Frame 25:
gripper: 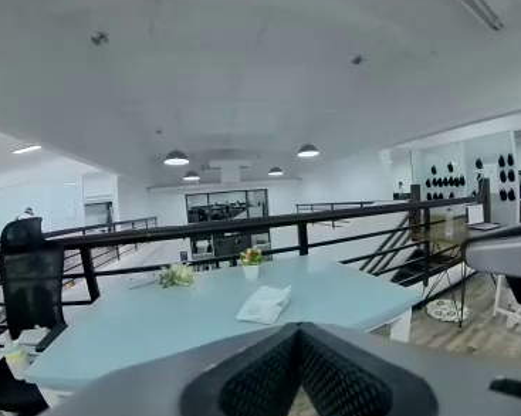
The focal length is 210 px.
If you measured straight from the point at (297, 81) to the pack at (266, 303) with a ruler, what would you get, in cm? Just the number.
413
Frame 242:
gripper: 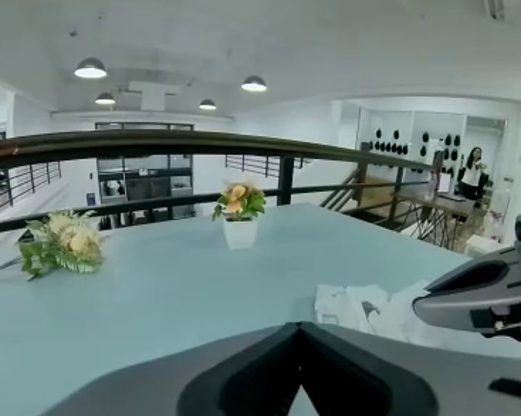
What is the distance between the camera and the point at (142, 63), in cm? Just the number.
422
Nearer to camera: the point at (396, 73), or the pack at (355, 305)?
pack at (355, 305)
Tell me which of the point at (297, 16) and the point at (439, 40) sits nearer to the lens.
point at (439, 40)
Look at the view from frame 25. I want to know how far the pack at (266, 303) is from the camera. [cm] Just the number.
62
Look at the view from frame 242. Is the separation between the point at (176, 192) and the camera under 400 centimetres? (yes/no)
no
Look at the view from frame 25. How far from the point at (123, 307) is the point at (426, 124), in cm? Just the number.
412
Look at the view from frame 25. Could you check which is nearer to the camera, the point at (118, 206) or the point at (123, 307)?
point at (123, 307)
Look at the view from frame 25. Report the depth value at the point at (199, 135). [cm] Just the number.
548
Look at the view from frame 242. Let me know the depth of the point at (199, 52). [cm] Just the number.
409
